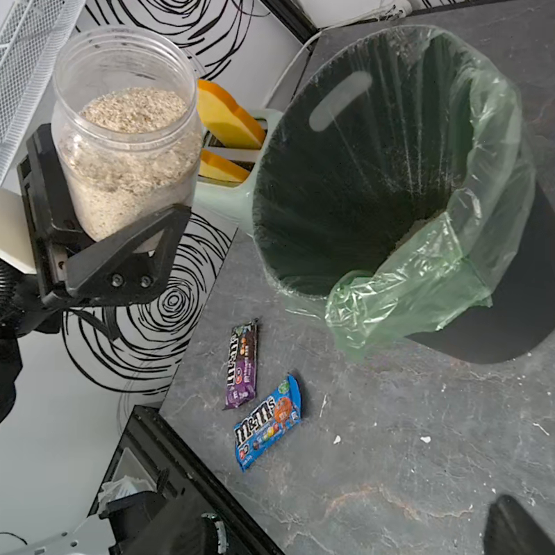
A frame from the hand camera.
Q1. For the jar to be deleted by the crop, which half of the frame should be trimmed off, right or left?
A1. left

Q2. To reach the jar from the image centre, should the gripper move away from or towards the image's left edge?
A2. towards

